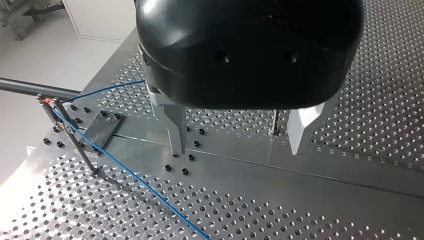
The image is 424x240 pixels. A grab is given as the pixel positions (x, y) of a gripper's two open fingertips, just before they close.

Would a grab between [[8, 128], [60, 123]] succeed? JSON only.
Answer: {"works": false, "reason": "finger_hits_object"}

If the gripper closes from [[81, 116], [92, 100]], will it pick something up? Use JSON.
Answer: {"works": false, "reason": "misses"}

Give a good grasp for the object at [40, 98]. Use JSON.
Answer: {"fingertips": [[50, 124], [72, 108]]}

